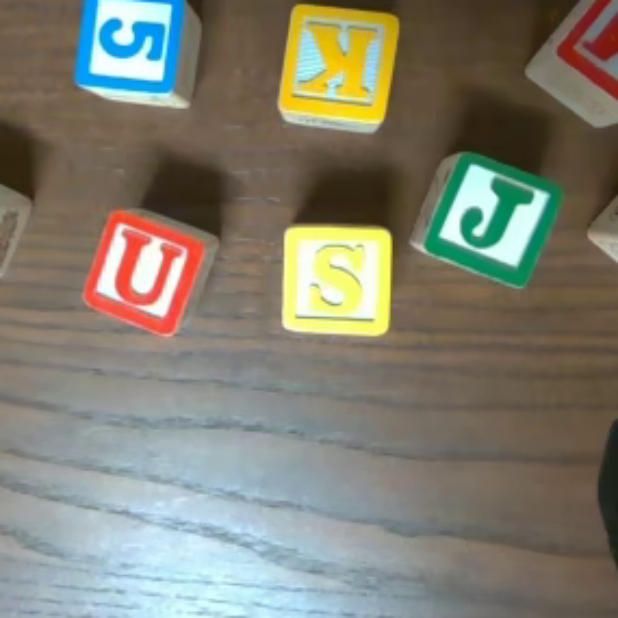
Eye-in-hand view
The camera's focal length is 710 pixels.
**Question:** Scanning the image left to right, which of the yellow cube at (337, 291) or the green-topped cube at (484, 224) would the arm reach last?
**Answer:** the green-topped cube

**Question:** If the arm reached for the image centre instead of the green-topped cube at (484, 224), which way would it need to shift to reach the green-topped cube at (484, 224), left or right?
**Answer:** right

